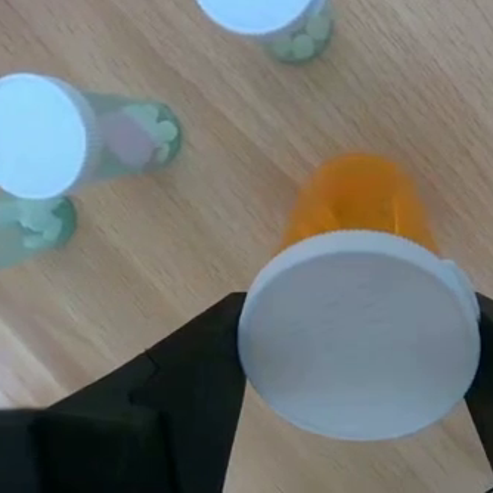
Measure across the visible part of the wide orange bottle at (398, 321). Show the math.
True size ≈ 4.2 cm
Edge pixels: (275, 257), (478, 363)
Size in pixels = √((478 − 275)² + (363 − 257)²) = 229 px
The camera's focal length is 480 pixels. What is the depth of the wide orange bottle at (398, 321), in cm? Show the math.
Depth = focal length × true size ÷ size in pixels = 480 × 4.2 ÷ 229 = 8.8 cm
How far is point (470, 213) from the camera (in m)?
0.156
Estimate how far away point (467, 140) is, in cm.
15.0
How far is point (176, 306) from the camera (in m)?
0.173
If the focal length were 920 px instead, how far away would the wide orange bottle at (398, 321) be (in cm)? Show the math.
Depth = focal length × true size ÷ size in pixels = 920 × 4.2 ÷ 229 = 16.9 cm
